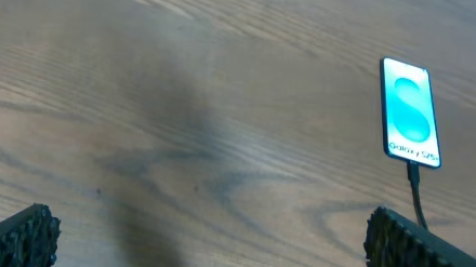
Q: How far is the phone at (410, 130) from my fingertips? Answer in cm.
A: Roughly 44.2 cm.
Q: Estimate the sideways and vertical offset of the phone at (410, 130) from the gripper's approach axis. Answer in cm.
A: Right 25.5 cm, down 16.1 cm.
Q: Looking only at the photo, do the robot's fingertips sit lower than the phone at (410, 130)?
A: Yes.
